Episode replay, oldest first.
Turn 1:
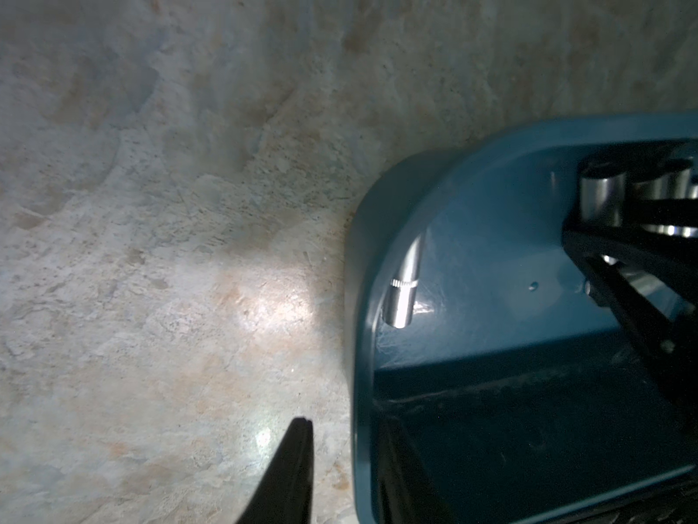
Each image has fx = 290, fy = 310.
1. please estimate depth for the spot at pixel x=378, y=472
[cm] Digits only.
10.0
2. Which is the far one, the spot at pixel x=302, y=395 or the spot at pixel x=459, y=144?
spot at pixel x=302, y=395
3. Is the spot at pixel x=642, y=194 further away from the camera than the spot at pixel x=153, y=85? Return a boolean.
true
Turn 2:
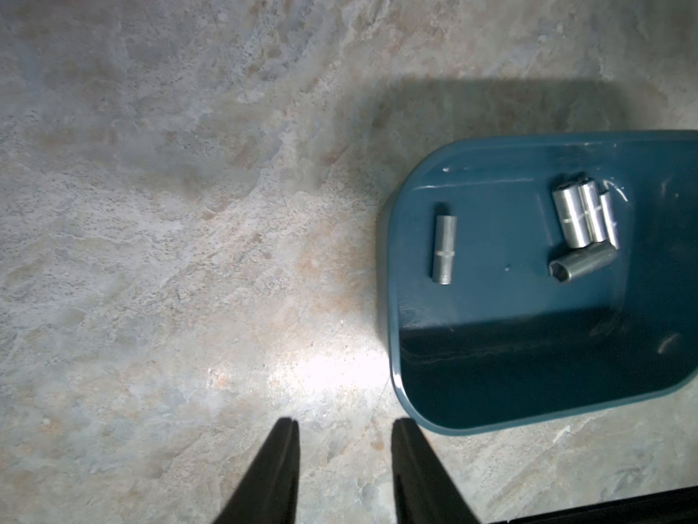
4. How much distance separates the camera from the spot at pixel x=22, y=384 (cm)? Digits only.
19.1
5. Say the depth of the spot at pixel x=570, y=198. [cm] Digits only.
22.8
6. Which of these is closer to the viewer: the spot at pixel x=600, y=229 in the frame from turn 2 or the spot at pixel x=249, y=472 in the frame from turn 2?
spot at pixel x=249, y=472 in the frame from turn 2
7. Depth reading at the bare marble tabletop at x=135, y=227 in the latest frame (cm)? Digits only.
19.1
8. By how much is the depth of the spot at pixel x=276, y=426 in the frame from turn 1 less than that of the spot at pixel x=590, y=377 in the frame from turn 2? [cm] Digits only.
5.0
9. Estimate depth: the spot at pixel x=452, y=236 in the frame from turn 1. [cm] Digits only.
14.5
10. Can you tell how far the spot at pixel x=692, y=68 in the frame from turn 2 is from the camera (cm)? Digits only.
24.5
